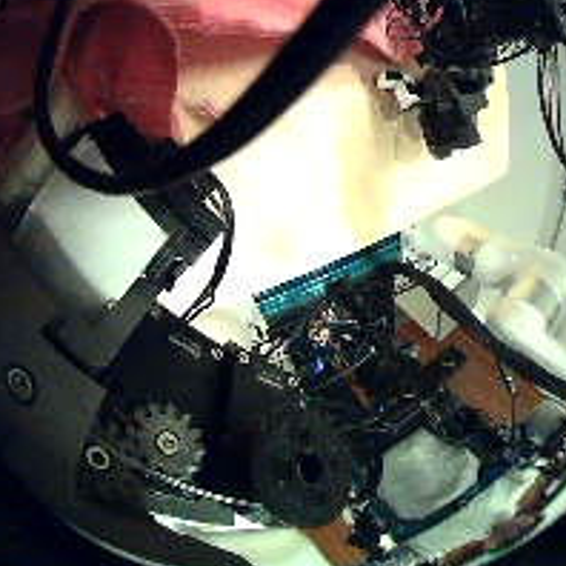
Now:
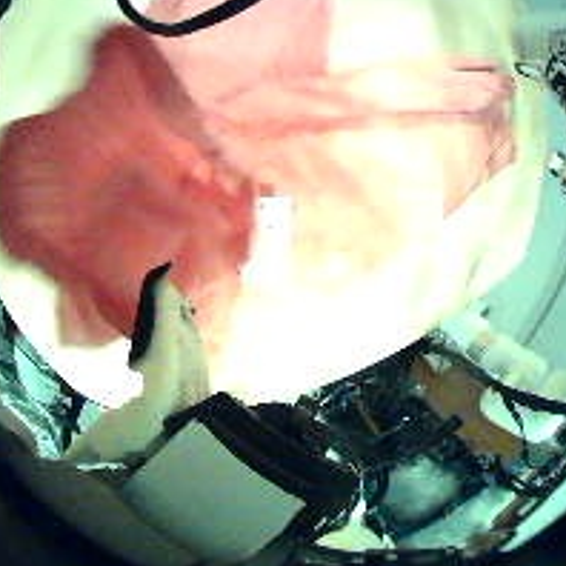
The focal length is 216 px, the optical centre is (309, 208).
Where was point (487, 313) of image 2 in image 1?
hidden
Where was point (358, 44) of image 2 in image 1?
out of view
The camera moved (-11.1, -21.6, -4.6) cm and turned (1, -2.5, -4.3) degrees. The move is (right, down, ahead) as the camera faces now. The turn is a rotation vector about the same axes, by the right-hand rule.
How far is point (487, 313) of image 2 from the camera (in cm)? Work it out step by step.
In image 1: hidden, so can't triangulate
Estimated depth ≈ 103.7 cm
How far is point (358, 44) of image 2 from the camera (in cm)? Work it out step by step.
In image 1: out of view, so can't triangulate
Estimated depth ≈ 17.5 cm
